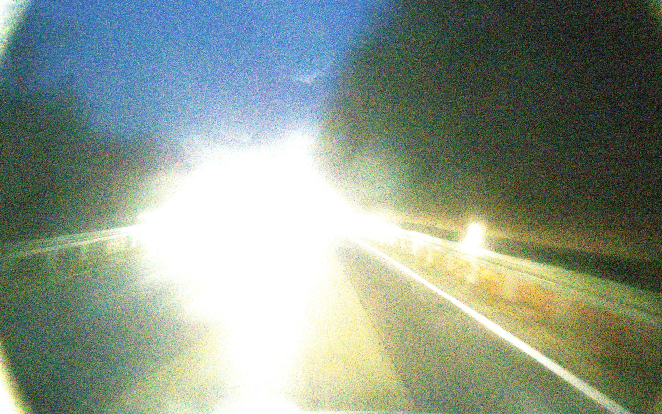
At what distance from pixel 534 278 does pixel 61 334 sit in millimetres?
7264

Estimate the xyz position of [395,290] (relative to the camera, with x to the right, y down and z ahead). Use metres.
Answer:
(1.18, 1.44, 10.16)

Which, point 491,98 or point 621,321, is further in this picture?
point 491,98

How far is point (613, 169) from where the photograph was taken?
11357 mm

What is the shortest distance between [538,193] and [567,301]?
19.1 feet

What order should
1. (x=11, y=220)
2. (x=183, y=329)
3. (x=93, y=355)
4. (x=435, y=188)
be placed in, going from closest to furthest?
(x=93, y=355), (x=183, y=329), (x=11, y=220), (x=435, y=188)

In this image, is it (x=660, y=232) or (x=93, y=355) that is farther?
(x=660, y=232)

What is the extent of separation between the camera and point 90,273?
12.5 meters

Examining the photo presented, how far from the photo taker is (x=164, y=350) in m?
6.02

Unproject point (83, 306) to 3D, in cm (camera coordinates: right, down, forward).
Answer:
(-360, 137, 818)

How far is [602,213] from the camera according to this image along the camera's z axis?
32.0ft

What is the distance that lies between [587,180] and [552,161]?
12.4 ft

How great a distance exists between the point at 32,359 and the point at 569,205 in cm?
977

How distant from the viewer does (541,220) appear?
1161cm

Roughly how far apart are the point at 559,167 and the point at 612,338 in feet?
30.2

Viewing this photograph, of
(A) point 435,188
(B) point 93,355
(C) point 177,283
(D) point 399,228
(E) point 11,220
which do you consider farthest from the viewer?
(A) point 435,188

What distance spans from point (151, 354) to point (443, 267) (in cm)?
888

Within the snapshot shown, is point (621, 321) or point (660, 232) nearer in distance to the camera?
point (621, 321)

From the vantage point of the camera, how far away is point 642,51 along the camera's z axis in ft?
42.1

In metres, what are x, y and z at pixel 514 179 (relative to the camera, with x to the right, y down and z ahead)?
(5.56, -0.79, 16.91)

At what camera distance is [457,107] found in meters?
28.6

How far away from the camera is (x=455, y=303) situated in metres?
9.08

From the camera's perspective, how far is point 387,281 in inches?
433
